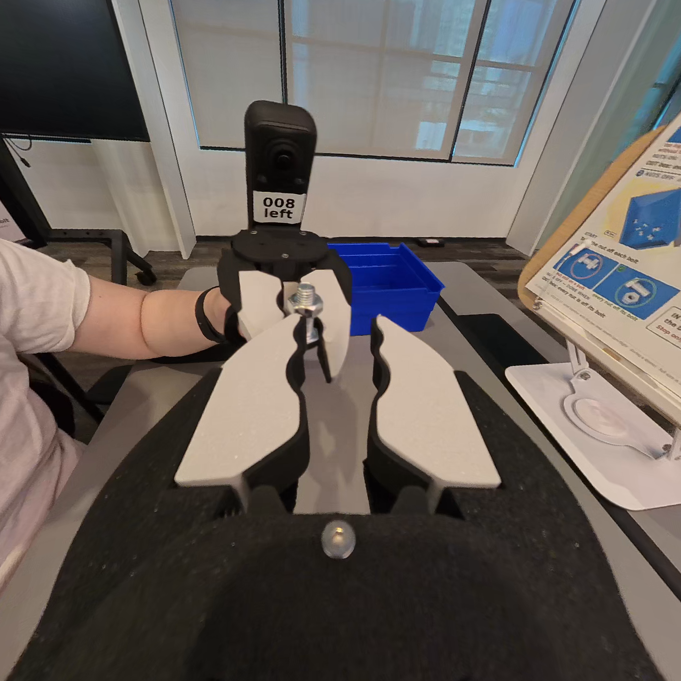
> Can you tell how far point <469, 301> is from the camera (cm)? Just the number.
66.1
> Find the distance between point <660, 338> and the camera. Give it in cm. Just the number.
27.7
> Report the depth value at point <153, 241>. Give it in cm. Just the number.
249.5
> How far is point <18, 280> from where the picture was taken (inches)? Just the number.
11.8
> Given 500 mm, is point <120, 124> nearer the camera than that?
No
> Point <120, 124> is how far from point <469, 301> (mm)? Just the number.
1564
